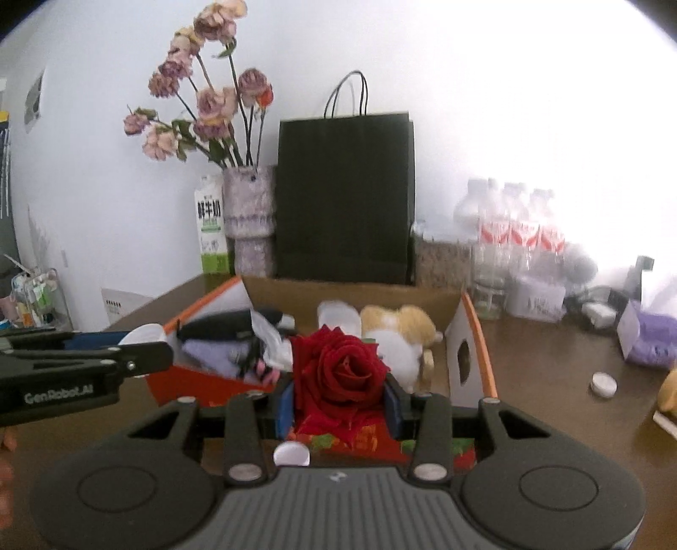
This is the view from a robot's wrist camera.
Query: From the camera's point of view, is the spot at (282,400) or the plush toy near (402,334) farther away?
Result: I think the plush toy near (402,334).
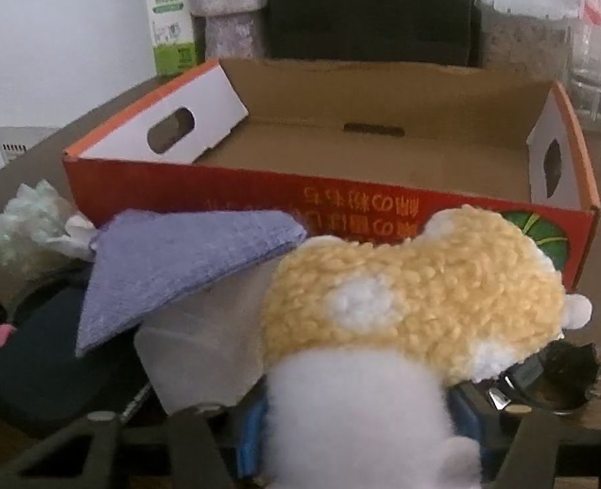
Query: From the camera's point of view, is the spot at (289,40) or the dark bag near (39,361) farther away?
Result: I think the spot at (289,40).
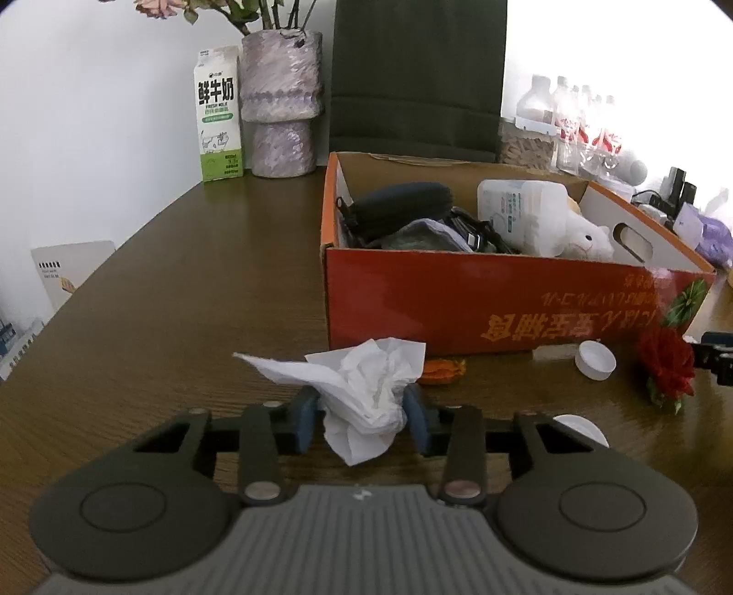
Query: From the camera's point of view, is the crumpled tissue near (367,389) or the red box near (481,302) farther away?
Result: I think the red box.
